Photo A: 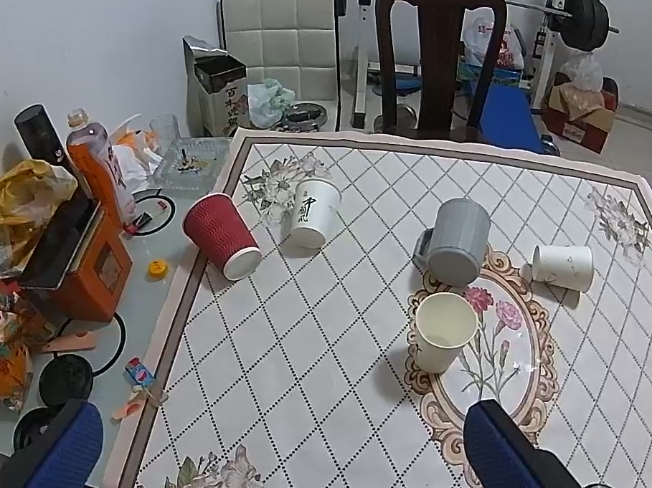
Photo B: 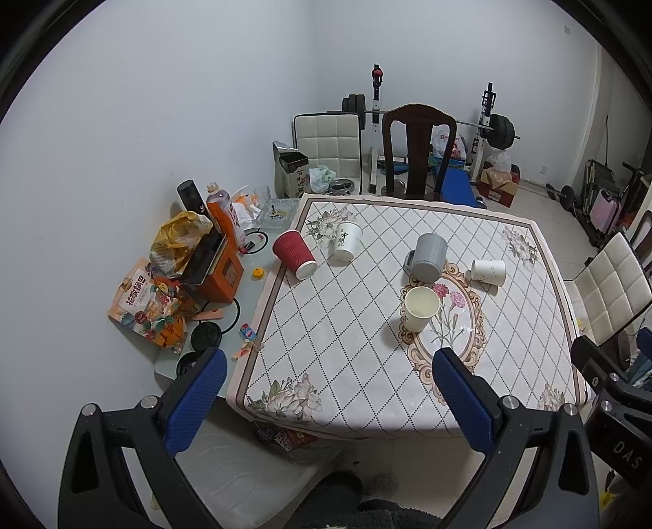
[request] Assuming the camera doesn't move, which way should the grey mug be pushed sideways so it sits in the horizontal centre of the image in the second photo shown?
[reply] left
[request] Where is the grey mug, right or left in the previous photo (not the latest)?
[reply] right
